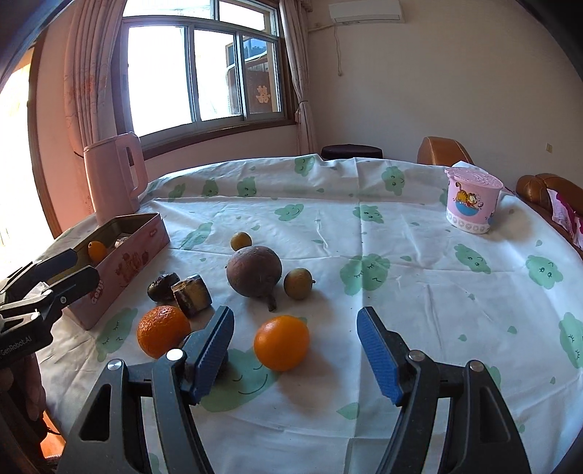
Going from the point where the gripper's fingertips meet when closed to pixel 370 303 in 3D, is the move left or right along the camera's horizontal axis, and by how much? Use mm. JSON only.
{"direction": "right", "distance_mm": 64}

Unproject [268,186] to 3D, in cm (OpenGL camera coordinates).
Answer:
(-4.9, 12.5, -42.0)

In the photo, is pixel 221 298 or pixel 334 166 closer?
pixel 221 298

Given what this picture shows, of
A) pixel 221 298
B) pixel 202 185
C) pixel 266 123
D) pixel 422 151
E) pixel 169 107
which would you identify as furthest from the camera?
pixel 266 123

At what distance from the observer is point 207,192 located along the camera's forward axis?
460 mm

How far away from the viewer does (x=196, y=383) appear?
6.2cm

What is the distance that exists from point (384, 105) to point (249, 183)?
2.23 metres

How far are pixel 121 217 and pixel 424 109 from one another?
8.251ft

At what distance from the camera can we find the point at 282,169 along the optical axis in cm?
42.9

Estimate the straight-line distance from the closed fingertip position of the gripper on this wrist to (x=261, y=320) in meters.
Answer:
0.06

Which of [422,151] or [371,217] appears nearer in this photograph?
[371,217]

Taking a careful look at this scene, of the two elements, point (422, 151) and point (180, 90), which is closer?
point (180, 90)

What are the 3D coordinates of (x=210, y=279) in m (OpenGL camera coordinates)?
(-0.089, -0.031, -0.228)

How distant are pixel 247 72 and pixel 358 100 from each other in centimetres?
119.9

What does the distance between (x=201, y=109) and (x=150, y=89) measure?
1.507ft

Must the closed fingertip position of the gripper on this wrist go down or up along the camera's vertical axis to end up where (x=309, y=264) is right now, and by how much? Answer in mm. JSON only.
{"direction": "up", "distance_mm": 23}

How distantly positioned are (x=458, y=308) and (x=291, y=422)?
0.559 feet

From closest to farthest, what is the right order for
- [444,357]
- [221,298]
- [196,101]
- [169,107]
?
[444,357] < [221,298] < [169,107] < [196,101]

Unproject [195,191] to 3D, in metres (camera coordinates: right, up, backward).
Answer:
(-0.226, 0.137, -0.465)

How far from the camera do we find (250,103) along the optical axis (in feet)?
5.56

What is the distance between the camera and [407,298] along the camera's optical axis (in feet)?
0.60

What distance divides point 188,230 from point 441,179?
1.546 ft

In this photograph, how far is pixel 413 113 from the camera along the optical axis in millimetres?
1732

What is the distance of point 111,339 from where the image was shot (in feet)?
0.50

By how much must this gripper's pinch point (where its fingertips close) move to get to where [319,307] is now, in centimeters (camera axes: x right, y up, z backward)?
(2.1, -1.1, -5.6)

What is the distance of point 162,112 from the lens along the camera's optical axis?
106.8cm

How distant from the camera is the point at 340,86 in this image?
1942 mm
